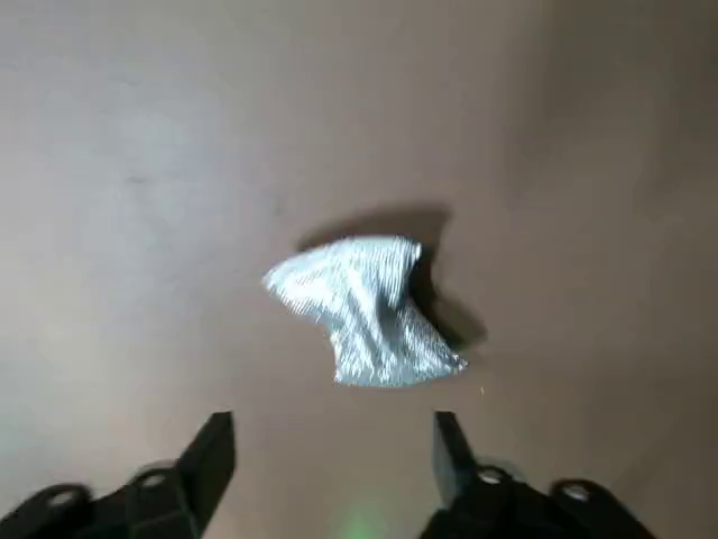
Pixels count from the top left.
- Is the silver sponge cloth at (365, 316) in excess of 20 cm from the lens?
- yes
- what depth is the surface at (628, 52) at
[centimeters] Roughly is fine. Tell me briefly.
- The z-distance from the camera to the surface at (628, 52) is 19 cm.
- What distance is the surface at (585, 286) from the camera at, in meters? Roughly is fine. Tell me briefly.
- From the lens, the surface at (585, 286) is about 0.27 m away.
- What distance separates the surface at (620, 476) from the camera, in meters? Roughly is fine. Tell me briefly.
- The surface at (620, 476) has a depth from the camera of 0.37 m.
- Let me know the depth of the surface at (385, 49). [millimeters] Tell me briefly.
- The estimated depth of the surface at (385, 49) from the camera is 205 mm.
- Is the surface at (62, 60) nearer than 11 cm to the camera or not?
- no
